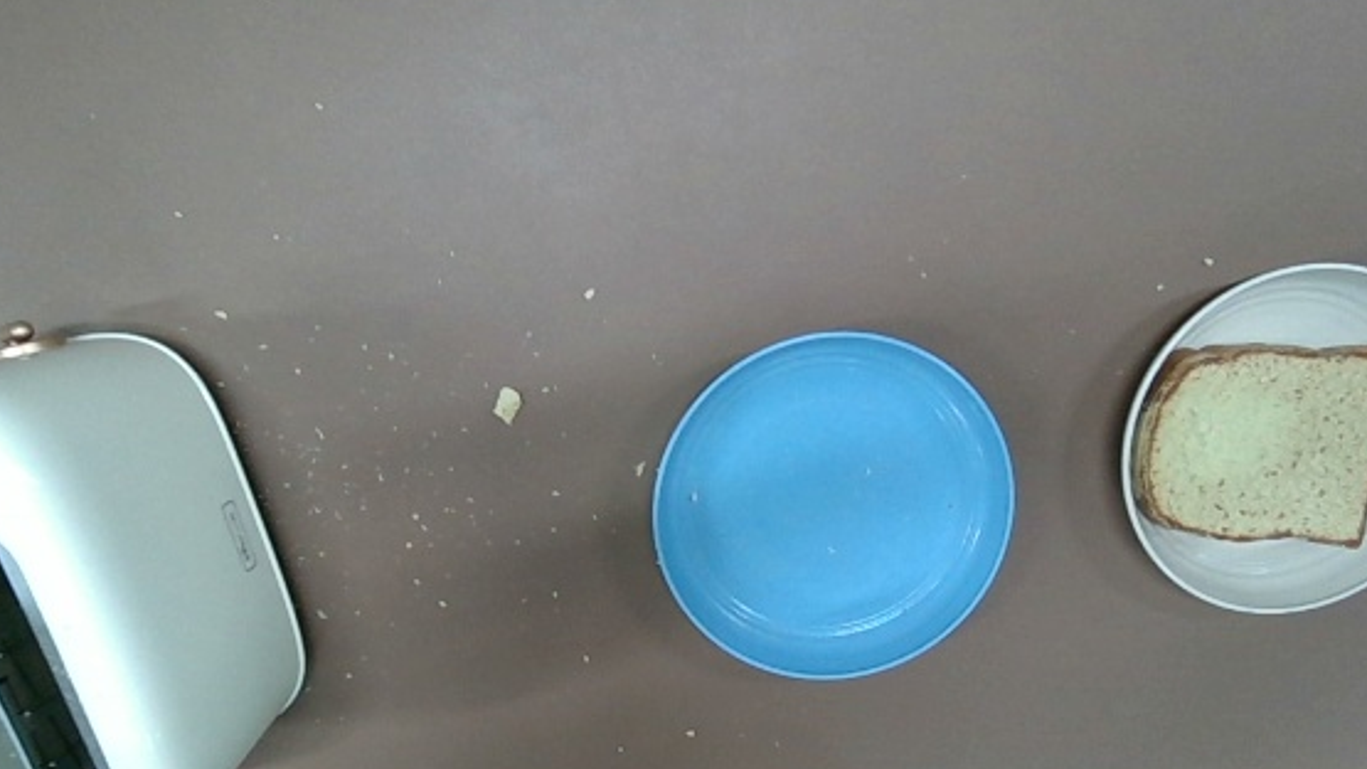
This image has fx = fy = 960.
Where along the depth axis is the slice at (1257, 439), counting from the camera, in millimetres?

526 mm

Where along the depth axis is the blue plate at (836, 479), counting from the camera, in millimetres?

532 mm

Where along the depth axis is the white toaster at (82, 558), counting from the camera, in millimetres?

374 mm

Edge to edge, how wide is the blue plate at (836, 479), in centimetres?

19.8 cm

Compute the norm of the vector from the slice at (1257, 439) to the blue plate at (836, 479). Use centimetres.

23.5 cm

